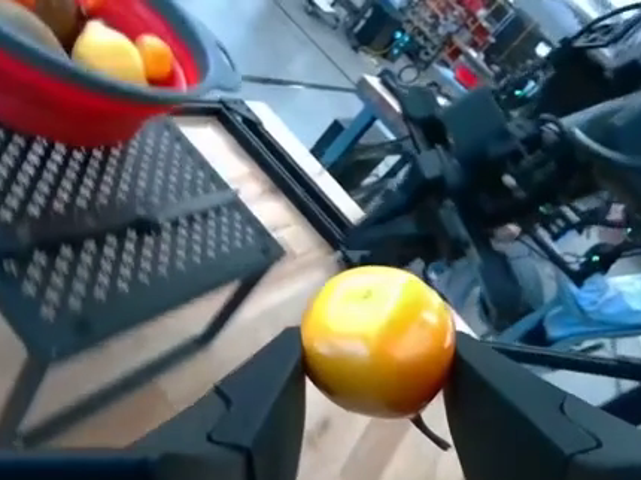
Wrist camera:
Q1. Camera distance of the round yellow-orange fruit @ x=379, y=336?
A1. about 0.087 m

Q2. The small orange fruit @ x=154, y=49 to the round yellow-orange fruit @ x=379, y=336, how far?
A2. about 0.357 m

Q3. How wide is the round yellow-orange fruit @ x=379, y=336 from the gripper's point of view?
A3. about 0.030 m

